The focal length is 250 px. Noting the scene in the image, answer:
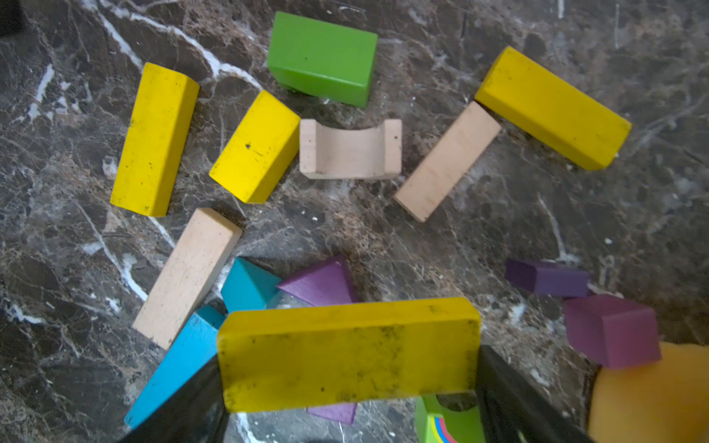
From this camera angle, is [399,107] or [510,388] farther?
[399,107]

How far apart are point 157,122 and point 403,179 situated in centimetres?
16.6

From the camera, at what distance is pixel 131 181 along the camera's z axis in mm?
163

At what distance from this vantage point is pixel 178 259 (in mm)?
164

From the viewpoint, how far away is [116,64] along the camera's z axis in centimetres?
17.6

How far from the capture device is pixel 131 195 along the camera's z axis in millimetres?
163

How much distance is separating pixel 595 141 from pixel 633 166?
4.4 centimetres

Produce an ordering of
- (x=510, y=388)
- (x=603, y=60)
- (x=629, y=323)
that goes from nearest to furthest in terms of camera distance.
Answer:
(x=510, y=388), (x=629, y=323), (x=603, y=60)

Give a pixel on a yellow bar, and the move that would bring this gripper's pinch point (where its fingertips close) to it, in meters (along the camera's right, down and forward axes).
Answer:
(348, 350), offset (-0.002, -0.009, -0.011)

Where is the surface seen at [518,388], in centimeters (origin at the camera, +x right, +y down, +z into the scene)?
(4.8, 4.6, 7.2)

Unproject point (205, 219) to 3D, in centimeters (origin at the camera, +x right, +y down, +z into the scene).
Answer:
(-9.6, 0.0, 16.2)

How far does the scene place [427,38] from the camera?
16.9cm

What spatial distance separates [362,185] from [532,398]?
133 mm

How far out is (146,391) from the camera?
0.167 meters

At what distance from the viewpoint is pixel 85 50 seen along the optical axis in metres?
0.176

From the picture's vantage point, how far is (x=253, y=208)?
17.6 centimetres

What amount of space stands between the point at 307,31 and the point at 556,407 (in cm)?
28.4

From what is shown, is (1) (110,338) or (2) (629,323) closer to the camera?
(2) (629,323)
